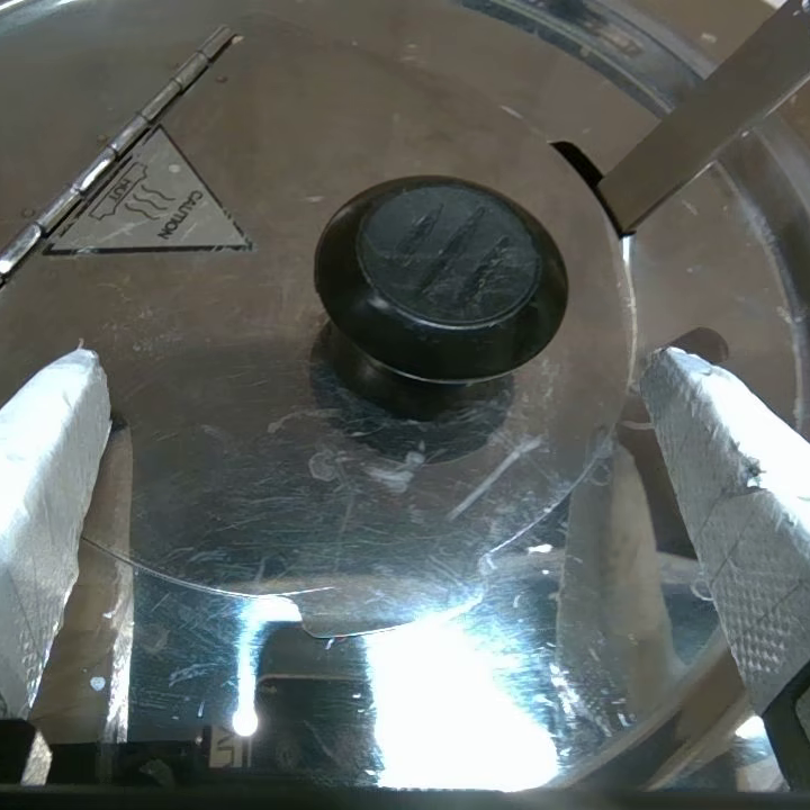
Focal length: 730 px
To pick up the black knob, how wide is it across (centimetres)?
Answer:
4.3
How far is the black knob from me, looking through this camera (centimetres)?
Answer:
12.1
